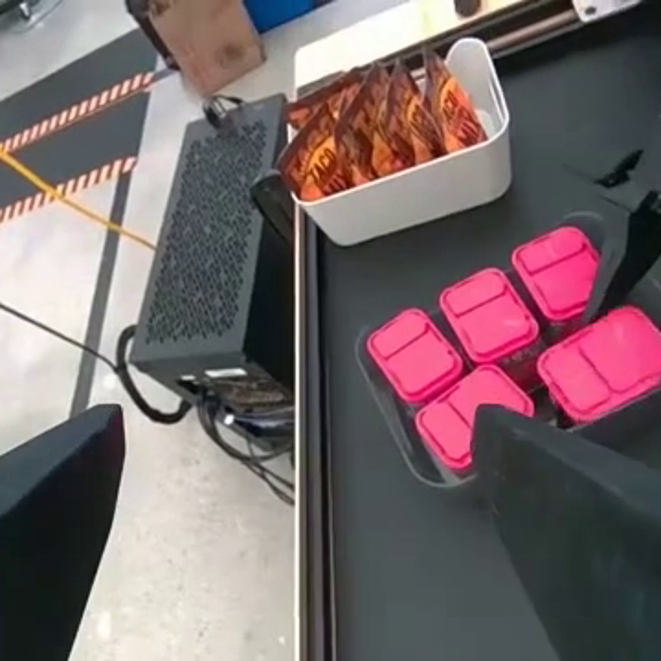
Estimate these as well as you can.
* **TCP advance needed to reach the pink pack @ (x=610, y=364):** 0.230 metres.
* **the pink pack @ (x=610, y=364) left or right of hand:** Right.
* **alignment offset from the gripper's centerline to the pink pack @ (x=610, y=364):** Right: 0.207 metres, down: 0.081 metres.
